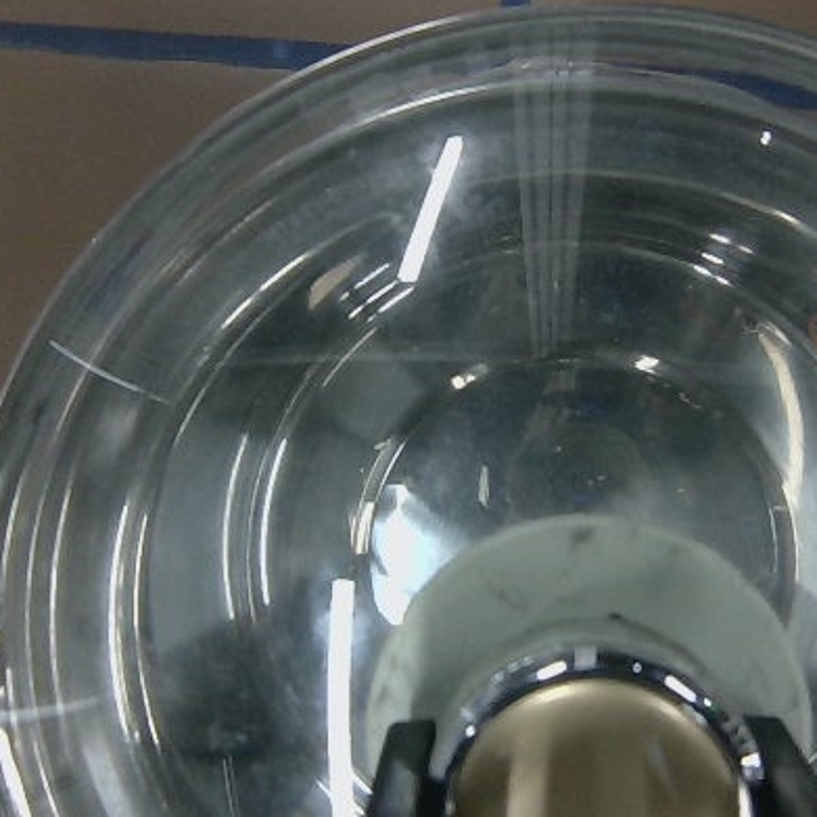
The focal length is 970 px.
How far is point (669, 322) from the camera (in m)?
0.266
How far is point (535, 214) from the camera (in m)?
0.228
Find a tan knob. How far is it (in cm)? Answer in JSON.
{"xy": [594, 792], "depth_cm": 12.5}
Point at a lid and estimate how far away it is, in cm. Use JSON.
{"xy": [260, 349], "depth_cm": 22.8}
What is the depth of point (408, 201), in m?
0.207
